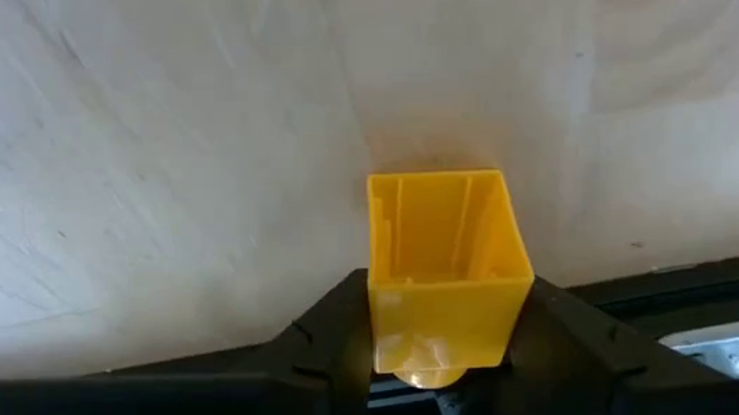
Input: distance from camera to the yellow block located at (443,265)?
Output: 11.3 cm
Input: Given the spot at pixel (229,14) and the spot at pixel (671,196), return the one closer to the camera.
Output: the spot at pixel (229,14)
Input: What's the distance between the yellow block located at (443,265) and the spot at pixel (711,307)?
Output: 8.5 cm
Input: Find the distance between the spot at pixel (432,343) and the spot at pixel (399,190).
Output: 3.4 cm
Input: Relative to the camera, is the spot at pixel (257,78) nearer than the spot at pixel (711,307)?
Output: yes
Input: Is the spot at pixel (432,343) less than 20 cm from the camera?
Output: yes
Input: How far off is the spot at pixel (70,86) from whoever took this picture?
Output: 8.6 cm
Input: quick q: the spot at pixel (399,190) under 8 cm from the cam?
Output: no
